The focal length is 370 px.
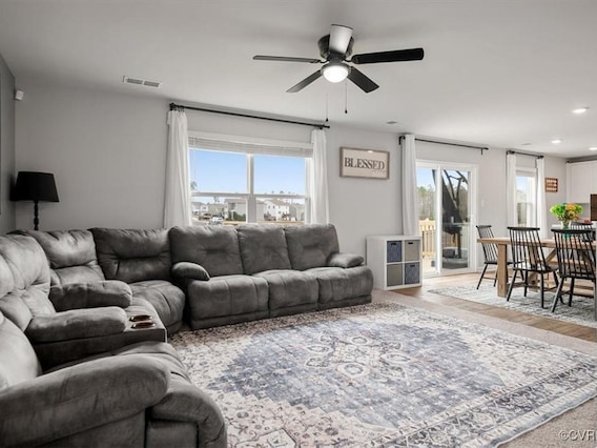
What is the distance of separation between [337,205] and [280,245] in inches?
56.3

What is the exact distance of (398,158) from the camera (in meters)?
6.31

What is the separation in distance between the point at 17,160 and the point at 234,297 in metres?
2.62

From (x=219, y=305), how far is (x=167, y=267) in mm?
821

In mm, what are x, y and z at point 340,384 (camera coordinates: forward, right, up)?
(2351, 263, -1022)

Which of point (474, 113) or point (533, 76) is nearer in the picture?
point (533, 76)

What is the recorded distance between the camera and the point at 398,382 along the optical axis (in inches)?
94.1

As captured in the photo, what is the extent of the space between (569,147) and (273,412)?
8236mm

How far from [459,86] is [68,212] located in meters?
4.43

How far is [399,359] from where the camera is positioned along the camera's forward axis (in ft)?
9.07

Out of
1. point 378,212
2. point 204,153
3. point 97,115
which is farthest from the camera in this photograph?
point 378,212

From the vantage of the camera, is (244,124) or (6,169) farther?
(244,124)

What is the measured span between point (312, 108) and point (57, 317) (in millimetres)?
3797

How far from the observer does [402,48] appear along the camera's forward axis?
10.0ft

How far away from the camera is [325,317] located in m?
3.90

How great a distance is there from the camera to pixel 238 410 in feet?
6.64

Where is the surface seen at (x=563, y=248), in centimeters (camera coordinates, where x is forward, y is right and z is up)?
(428, 302, -28)

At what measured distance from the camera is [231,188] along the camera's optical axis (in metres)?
4.93

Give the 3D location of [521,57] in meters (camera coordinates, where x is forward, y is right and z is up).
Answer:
(3.23, 1.93, 1.44)

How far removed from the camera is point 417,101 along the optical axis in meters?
4.47

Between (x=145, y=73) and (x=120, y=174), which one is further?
(x=120, y=174)

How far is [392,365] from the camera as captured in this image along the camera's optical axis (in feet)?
8.67

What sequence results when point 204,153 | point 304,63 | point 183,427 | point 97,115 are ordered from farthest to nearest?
point 204,153 > point 97,115 > point 304,63 > point 183,427
